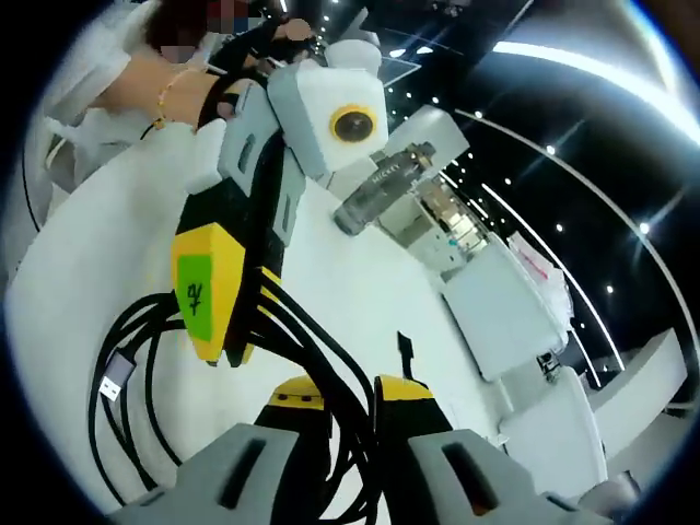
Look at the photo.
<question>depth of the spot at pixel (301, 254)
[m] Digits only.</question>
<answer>0.313</answer>
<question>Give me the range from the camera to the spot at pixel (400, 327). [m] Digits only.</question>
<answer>0.392</answer>
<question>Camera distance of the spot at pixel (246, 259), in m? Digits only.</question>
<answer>0.103</answer>
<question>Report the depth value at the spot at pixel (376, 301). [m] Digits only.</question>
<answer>0.390</answer>
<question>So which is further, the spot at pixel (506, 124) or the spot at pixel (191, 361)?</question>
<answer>spot at pixel (506, 124)</answer>
